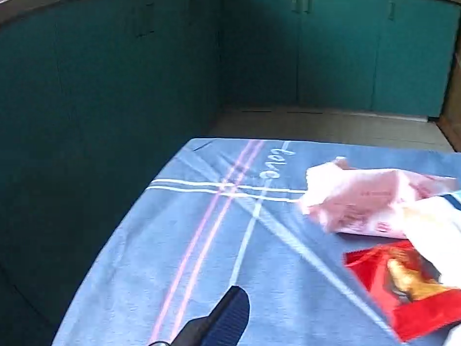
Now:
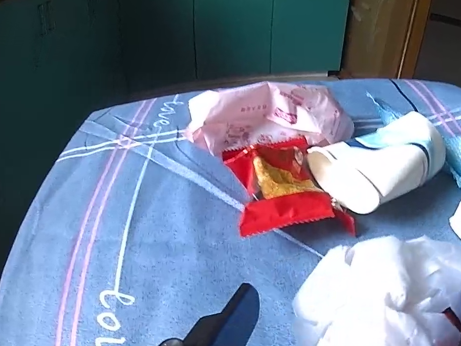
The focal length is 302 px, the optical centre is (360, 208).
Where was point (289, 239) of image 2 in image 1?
[402, 344]
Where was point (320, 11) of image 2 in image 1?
[425, 55]
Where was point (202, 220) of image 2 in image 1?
[312, 307]
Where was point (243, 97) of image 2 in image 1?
[369, 182]
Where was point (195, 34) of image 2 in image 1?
[299, 60]
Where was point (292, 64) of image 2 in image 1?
[393, 105]
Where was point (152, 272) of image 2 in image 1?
out of view
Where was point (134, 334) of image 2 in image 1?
out of view
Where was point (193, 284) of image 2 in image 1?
out of view
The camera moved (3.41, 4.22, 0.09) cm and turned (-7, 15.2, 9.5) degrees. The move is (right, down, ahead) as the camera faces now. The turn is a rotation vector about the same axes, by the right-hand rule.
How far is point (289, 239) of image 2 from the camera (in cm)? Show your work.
Same point in image 1: (402, 344)
Lens distortion: too large to triangulate
Depth ≈ 18.2 cm
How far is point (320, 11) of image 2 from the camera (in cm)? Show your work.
Same point in image 1: (425, 55)
Lens distortion: too large to triangulate
Depth ≈ 137.9 cm
